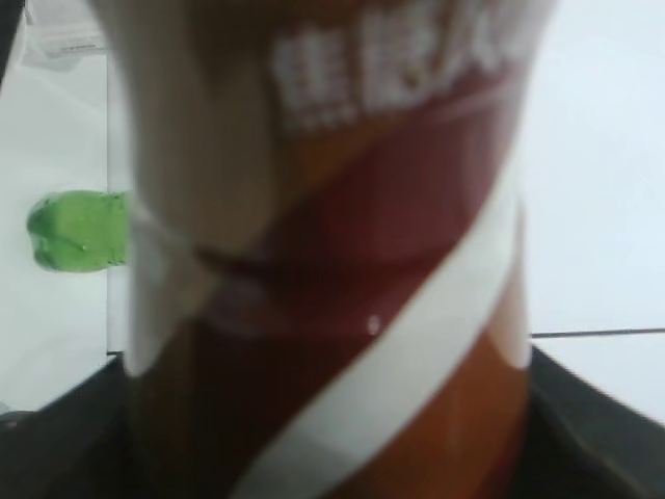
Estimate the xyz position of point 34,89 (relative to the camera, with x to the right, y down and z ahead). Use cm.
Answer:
(-21.8, -10.2, 37.4)

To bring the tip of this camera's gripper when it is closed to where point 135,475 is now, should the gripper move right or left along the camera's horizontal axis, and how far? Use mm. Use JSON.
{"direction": "left", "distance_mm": 27}

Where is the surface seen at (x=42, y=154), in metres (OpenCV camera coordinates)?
(-0.215, -0.056, 0.378)

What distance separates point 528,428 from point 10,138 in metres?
0.38

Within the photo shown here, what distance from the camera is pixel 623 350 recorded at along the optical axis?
1.516 feet

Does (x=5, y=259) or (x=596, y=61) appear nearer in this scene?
(x=5, y=259)

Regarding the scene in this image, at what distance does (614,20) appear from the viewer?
0.47 m

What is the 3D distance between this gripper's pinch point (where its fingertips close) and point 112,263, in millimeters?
308

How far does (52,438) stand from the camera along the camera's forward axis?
69 mm

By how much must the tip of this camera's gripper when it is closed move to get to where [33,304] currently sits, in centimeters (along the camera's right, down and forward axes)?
(-20.1, 2.4, 22.5)

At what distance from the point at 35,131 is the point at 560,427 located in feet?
1.33

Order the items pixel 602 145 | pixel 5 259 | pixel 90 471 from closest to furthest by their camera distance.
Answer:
pixel 90 471 → pixel 5 259 → pixel 602 145

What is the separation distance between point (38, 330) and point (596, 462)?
37.0cm

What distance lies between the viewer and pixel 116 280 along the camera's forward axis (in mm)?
446

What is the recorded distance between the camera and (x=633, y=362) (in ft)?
1.52

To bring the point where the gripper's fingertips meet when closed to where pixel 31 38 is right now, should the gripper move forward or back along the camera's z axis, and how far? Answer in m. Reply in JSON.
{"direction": "forward", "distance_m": 0.251}

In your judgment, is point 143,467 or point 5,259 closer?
point 143,467

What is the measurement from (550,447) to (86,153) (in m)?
0.44

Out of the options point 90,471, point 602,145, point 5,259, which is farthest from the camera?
point 602,145

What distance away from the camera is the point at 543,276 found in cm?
46.8

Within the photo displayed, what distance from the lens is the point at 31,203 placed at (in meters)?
0.36

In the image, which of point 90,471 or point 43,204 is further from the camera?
point 43,204

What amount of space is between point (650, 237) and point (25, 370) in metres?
0.51

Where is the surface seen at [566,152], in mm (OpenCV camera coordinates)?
(208, -70, 461)

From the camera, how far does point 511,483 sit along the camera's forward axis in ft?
0.26

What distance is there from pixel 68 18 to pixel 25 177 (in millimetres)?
122

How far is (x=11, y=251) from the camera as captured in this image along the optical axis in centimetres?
33.9
